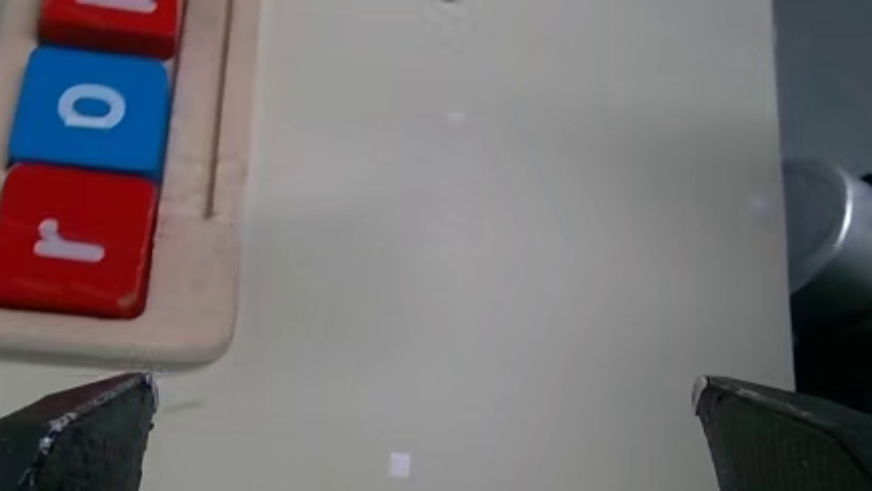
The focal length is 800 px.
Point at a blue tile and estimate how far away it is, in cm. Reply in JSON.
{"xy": [95, 111], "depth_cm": 17.4}
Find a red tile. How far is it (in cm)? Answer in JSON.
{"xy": [71, 233], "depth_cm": 16.2}
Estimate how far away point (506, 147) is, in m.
0.202
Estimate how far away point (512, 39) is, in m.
0.217
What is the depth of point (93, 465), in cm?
8.1
